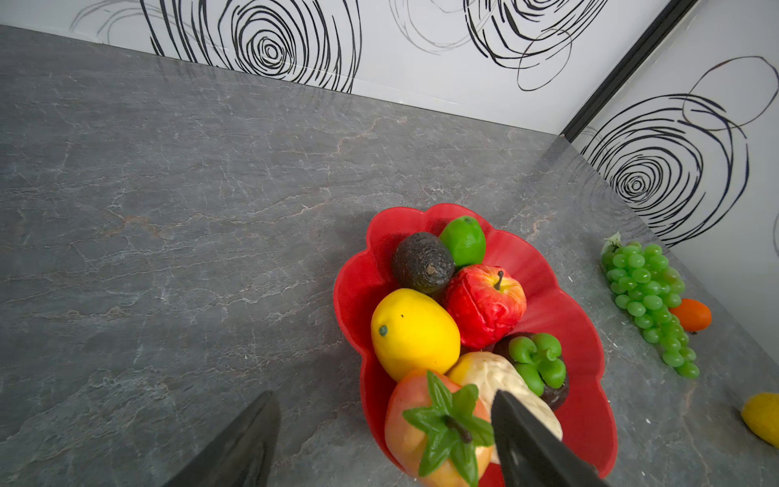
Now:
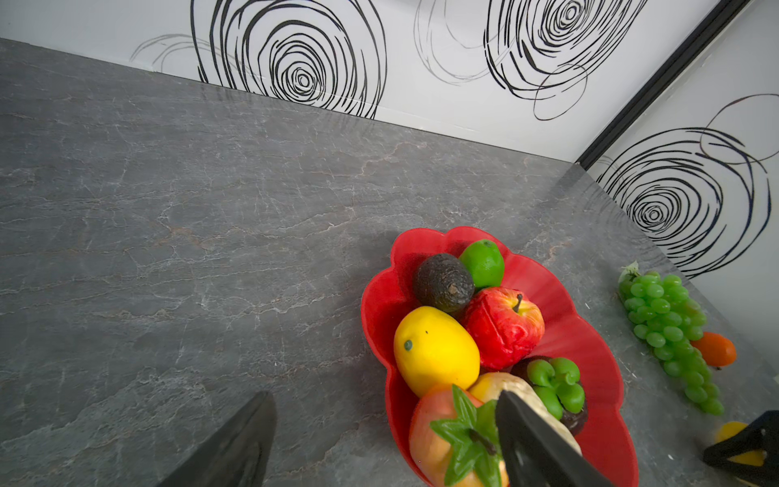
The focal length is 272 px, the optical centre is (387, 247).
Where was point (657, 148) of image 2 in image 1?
[640, 117]
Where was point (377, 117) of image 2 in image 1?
[354, 91]
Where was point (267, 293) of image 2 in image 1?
[236, 283]
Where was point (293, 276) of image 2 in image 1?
[264, 264]
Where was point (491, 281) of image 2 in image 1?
[472, 259]
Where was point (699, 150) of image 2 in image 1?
[681, 117]
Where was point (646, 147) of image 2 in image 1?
[630, 116]
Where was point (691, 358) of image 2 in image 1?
[669, 325]
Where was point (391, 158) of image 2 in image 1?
[369, 134]
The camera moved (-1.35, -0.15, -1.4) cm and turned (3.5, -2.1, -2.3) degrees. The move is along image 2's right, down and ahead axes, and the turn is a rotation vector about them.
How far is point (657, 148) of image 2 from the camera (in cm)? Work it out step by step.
Match in image 1: (640, 117)
Lens distortion: small
With the camera's turn undone = (640, 117) rotated by (-3.5, 2.1, 2.3) degrees = (657, 143)
Shift in y = 143 − 148 = -5 px, too small to triangulate
Estimated depth ≈ 63.9 cm
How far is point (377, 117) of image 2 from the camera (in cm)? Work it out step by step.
Match in image 1: (354, 91)
Lens distortion: small, but non-square pixels can throw off triangulation
Estimated depth ≈ 57.2 cm
